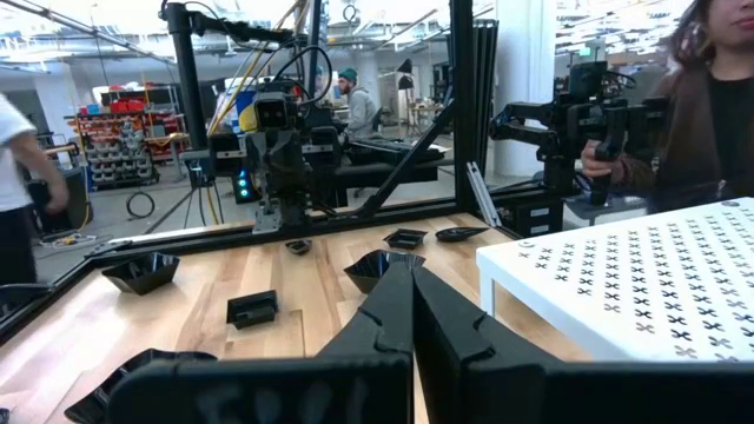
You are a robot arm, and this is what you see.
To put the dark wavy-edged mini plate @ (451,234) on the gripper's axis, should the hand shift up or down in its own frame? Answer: down
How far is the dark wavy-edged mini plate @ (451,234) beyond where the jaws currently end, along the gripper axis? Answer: 38.8 centimeters
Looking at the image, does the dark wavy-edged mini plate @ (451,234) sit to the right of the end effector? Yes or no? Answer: yes
